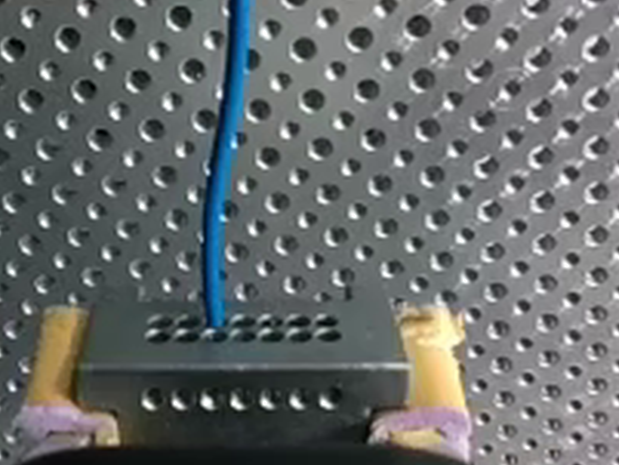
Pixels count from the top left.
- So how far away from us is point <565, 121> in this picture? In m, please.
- 0.353 m.
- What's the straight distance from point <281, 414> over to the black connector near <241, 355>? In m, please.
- 0.009 m.
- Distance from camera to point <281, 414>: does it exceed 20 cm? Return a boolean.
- False
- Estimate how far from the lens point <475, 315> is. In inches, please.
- 15.7 in.
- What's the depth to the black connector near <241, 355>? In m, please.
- 0.113 m.
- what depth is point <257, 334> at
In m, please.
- 0.117 m.
